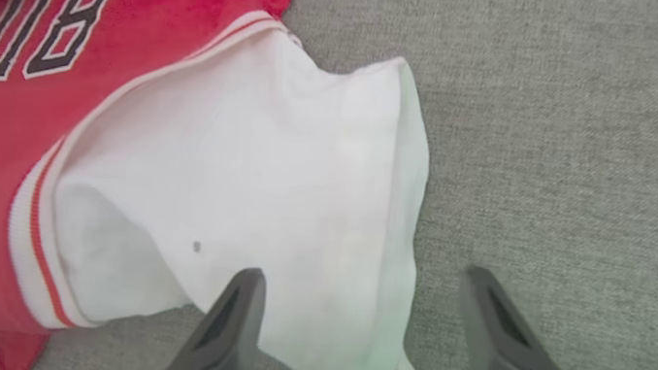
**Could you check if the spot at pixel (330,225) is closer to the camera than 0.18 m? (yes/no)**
Yes.

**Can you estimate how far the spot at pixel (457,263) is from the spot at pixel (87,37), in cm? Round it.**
17

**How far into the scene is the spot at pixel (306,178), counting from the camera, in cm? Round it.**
13

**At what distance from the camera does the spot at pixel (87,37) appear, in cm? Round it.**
20

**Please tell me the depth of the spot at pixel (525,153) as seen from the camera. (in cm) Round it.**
15

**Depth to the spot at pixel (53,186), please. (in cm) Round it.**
14

